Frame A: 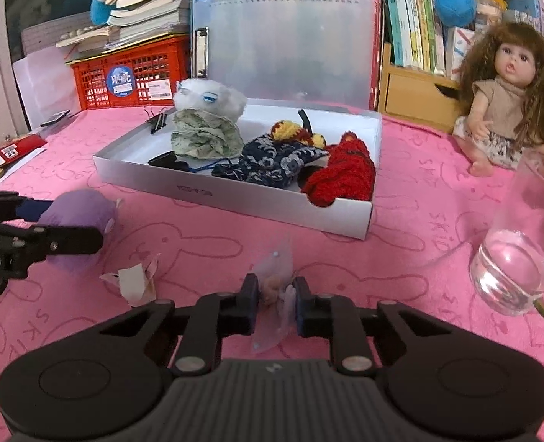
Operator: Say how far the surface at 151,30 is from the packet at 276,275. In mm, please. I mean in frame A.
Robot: The distance of the surface at 151,30 from the packet at 276,275 is about 540 mm.
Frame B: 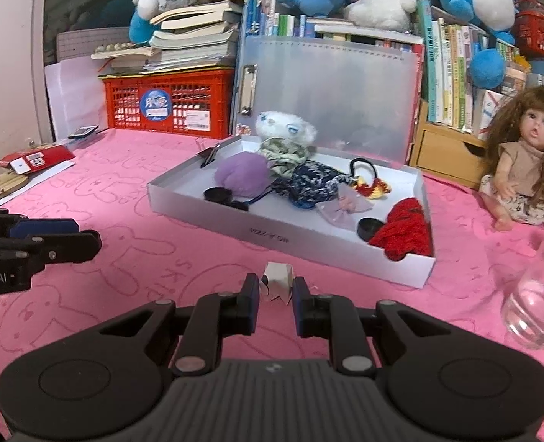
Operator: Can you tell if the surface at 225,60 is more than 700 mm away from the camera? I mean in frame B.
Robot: No.
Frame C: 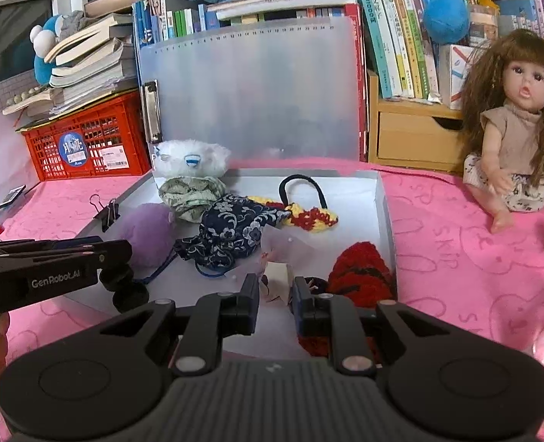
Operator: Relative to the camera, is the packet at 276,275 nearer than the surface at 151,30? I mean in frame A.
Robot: Yes.
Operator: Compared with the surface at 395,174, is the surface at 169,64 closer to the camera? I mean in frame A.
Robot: No.
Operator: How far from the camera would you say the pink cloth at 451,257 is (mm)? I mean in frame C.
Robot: The range from the camera to the pink cloth at 451,257 is 224 mm.
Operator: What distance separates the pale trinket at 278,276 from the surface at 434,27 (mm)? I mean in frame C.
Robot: Measured in 3D, the distance from the pale trinket at 278,276 to the surface at 434,27 is 389 mm.
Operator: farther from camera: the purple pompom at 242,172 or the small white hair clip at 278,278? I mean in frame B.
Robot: For the purple pompom at 242,172 versus the small white hair clip at 278,278, the deeper object is the purple pompom.
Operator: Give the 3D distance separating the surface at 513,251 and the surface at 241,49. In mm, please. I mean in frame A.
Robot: Measured point to point, the surface at 513,251 and the surface at 241,49 are 495 mm apart.
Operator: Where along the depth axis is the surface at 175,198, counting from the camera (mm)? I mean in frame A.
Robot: Looking through the camera, the surface at 175,198 is about 262 mm away.
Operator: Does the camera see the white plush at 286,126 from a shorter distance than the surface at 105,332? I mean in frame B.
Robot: No.
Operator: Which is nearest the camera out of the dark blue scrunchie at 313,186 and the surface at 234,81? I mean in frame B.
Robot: Comparing how far the dark blue scrunchie at 313,186 and the surface at 234,81 are from the camera, the nearer is the dark blue scrunchie at 313,186.
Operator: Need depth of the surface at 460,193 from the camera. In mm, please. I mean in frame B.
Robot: The depth at the surface at 460,193 is 402 mm.
